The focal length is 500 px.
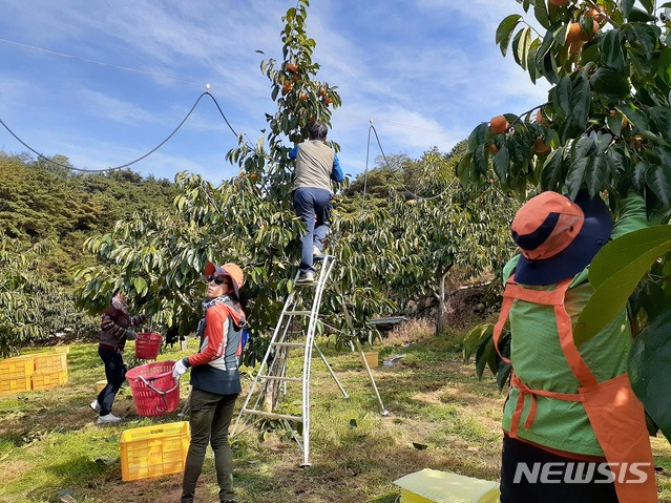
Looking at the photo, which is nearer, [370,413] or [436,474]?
[436,474]

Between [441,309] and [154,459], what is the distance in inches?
335

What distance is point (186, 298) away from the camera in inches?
189

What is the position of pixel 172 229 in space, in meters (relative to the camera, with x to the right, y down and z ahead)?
(-1.47, -0.20, 4.47)

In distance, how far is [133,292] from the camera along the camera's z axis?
169 inches

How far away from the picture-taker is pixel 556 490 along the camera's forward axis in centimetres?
150

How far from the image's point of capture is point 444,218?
35.5 ft

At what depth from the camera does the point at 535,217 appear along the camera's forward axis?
4.81 feet

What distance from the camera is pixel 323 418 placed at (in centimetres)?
515

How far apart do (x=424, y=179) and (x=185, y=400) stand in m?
7.91

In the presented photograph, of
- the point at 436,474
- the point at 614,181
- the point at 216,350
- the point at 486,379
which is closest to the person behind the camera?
the point at 614,181

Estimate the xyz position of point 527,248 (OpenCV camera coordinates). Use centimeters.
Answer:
(59, -1, 153)

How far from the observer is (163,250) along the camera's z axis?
4250 millimetres

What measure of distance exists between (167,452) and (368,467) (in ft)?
5.18

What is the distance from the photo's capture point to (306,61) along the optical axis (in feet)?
15.9

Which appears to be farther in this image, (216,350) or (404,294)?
(404,294)

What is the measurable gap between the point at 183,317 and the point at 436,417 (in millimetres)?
2834

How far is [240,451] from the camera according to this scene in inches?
169

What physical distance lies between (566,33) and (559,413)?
1200mm

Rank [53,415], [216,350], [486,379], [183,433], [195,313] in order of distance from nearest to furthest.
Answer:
[216,350]
[183,433]
[195,313]
[53,415]
[486,379]

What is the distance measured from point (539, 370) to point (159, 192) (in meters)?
38.2

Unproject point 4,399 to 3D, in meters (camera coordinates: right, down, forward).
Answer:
(-4.68, 2.10, 7.03)

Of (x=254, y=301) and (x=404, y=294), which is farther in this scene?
(x=404, y=294)
